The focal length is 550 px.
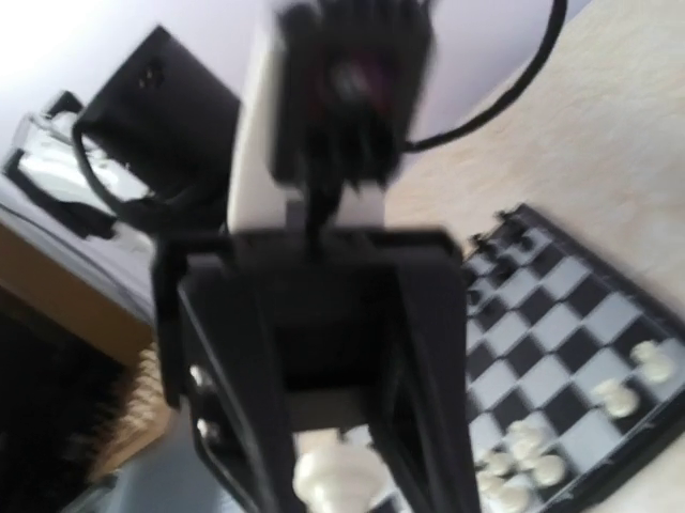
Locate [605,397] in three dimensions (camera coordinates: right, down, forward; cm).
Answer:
(16.0, 8.4, 30.0)

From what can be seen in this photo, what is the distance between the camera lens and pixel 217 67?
0.778 m

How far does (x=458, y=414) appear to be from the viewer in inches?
5.20

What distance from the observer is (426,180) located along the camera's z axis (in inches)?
29.28

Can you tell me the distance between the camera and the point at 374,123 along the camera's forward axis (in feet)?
0.430

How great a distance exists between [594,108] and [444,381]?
1.662ft

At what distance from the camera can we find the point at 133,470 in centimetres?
89.0

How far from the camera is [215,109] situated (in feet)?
0.700

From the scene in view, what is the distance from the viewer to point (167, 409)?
36.76 inches

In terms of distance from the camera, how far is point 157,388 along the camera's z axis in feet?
3.296

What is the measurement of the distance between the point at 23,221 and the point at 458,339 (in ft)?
3.593

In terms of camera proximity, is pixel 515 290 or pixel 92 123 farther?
pixel 515 290

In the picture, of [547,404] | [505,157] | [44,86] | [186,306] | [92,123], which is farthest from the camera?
[44,86]

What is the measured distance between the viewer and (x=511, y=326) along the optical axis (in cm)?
42.5

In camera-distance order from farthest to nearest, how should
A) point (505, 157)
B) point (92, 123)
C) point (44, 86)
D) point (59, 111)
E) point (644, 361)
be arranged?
point (44, 86) → point (505, 157) → point (59, 111) → point (644, 361) → point (92, 123)

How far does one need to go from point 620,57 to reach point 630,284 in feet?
1.095

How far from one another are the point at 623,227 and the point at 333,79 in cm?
37.6

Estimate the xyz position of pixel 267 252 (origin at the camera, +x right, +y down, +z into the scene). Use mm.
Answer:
(-21, -1, 162)

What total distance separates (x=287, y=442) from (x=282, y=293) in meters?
0.048

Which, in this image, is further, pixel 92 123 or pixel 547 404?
pixel 547 404

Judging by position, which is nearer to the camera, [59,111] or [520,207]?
[59,111]

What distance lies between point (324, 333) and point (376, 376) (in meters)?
0.028

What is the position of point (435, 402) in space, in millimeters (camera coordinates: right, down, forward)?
(24, 36, 133)
